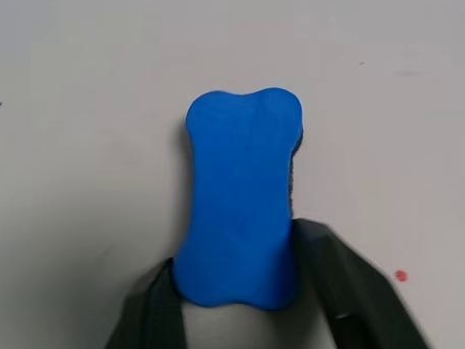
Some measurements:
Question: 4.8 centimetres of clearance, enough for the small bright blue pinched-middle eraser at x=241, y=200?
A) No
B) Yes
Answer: B

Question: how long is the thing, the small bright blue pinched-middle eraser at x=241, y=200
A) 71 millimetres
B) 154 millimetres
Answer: A

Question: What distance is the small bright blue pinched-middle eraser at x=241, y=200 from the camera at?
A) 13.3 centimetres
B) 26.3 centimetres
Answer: A

